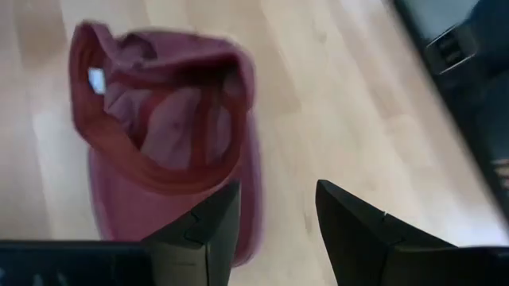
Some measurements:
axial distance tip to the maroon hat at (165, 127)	0.161 m
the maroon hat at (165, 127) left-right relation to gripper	left
